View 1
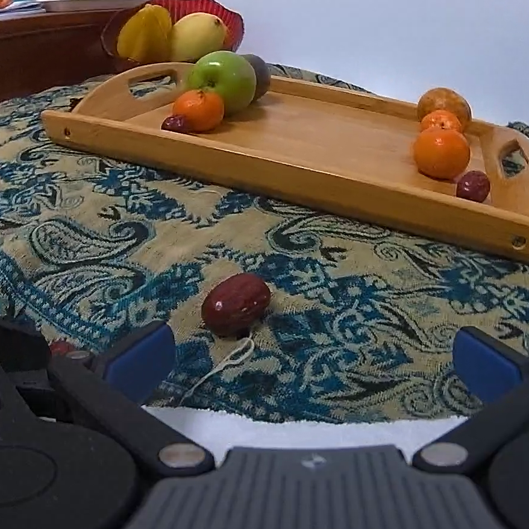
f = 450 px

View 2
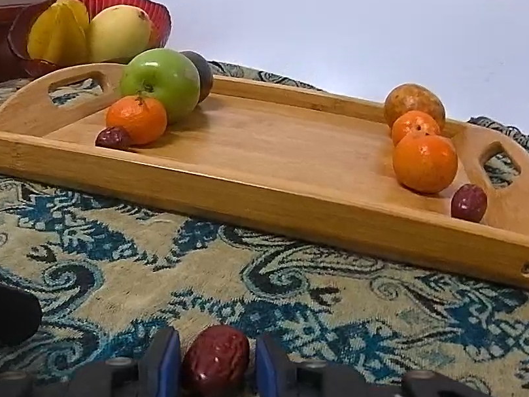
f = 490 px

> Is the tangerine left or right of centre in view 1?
right
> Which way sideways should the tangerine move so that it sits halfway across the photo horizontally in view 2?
right
